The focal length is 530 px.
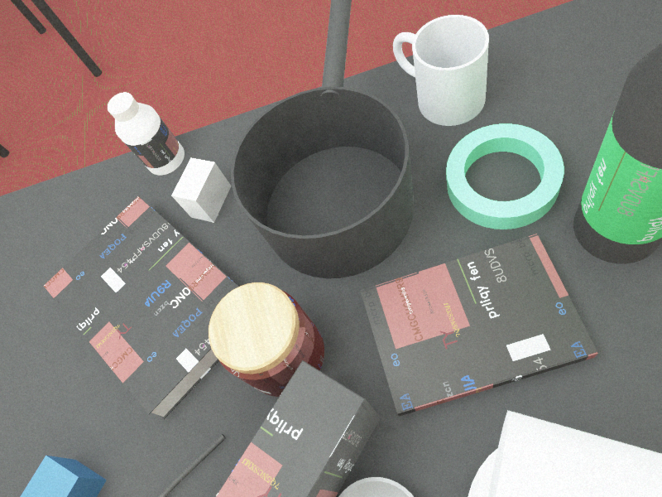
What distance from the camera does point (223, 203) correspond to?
0.614m

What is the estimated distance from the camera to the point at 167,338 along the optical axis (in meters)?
0.519

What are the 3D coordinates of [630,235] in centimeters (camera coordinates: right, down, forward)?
(24.7, -1.1, 43.9)

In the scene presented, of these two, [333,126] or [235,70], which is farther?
[235,70]

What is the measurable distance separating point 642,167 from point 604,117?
0.719ft

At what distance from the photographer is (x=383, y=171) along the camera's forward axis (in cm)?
58.1

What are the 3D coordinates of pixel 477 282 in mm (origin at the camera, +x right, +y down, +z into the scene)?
(136, 32, 491)

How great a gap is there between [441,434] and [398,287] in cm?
13.6

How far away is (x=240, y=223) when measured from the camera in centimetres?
59.7

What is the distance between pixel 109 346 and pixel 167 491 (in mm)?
150

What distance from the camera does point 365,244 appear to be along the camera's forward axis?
0.489 metres

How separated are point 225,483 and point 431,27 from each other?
473 millimetres

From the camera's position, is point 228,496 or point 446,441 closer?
point 228,496

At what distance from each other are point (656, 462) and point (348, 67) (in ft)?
4.493

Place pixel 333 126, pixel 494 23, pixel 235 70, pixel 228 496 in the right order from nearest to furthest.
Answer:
pixel 228 496 < pixel 333 126 < pixel 494 23 < pixel 235 70

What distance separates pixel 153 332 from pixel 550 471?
388 mm

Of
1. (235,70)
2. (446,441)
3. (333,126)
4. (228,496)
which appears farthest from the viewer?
(235,70)

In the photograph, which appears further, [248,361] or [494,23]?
[494,23]

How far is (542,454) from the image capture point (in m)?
0.271

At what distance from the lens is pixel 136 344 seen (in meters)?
0.524

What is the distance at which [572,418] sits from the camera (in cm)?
43.8

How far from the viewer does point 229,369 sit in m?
0.437

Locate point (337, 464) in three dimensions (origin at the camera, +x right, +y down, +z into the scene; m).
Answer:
(0.005, 0.165, 0.406)
